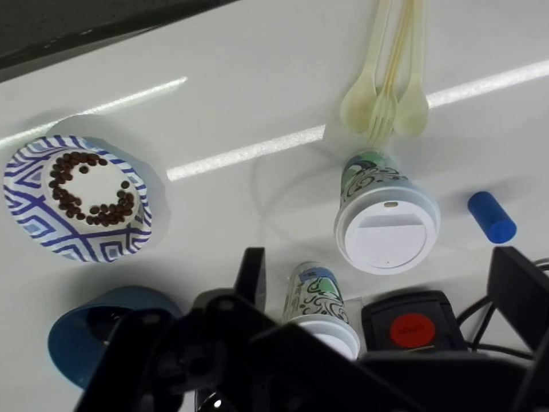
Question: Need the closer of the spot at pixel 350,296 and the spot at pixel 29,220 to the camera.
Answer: the spot at pixel 29,220

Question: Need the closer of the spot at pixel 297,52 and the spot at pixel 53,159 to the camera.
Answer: the spot at pixel 297,52

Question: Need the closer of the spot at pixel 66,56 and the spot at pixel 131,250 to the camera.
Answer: the spot at pixel 66,56

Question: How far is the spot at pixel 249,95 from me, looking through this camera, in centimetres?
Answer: 42 cm

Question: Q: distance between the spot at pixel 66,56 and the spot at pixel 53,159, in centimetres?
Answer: 11 cm

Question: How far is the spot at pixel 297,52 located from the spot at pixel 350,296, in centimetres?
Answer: 31 cm

